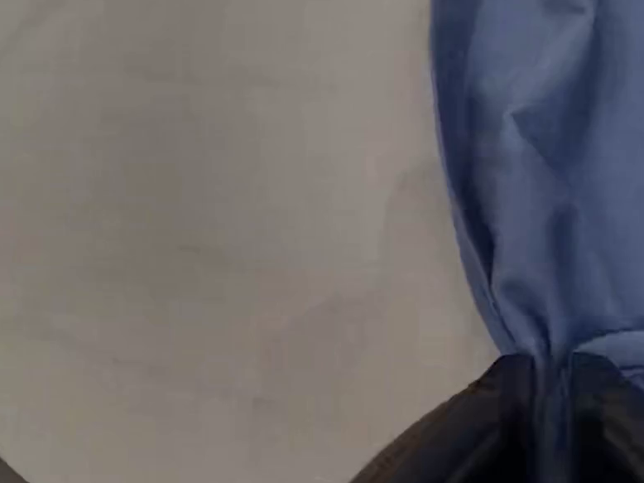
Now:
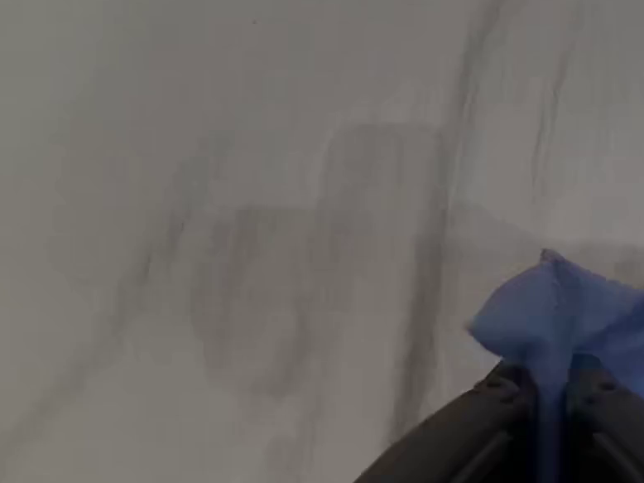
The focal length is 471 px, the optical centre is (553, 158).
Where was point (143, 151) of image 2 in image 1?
out of view
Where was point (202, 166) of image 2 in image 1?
out of view
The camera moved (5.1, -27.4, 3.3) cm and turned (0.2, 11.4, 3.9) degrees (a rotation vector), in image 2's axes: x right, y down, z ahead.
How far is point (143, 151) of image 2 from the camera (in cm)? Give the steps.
In image 1: out of view, so can't triangulate
Depth by eye ~ 18.4 cm
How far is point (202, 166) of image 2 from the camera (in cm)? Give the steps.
In image 1: out of view, so can't triangulate
Depth by eye ~ 19.1 cm
